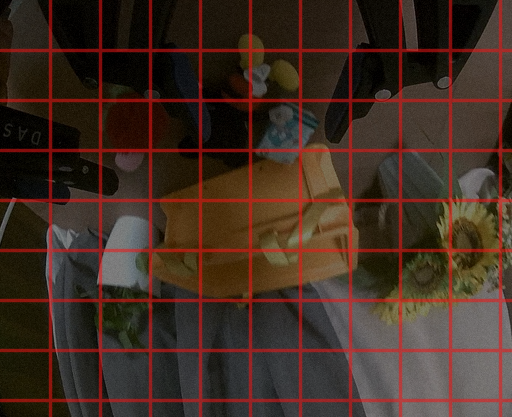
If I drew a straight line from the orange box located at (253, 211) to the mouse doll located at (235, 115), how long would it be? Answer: I'd say 4.9 in.
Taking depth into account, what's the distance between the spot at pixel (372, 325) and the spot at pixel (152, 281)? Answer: It's about 16.3 in.
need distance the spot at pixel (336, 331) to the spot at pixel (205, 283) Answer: I'd say 11.6 in.
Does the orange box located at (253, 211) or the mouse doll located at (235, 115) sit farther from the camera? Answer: That would be the orange box.
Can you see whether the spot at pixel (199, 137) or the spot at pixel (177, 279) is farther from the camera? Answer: That's the spot at pixel (177, 279).
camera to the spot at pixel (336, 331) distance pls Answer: About 16.3 in from the camera.
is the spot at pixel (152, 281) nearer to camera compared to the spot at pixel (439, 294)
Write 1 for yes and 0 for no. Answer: 0
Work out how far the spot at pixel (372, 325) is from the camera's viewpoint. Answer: Roughly 13.1 in.
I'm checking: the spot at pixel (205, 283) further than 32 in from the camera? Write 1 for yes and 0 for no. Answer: 0
